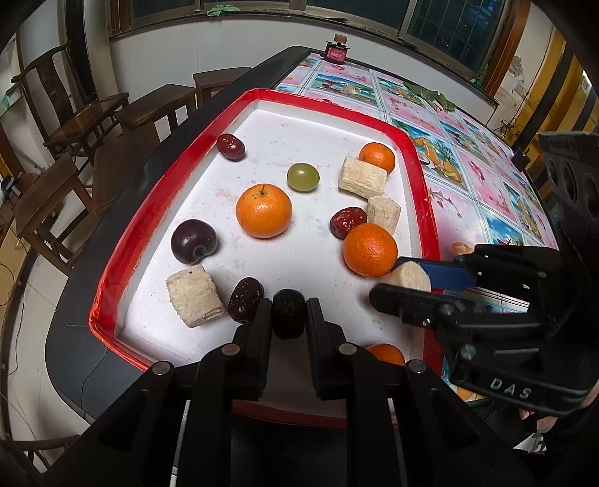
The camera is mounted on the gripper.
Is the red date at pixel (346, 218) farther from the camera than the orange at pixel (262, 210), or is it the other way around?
the red date
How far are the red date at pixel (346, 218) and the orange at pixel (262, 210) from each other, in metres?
0.061 m
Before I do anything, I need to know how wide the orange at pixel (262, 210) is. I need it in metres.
0.036 m
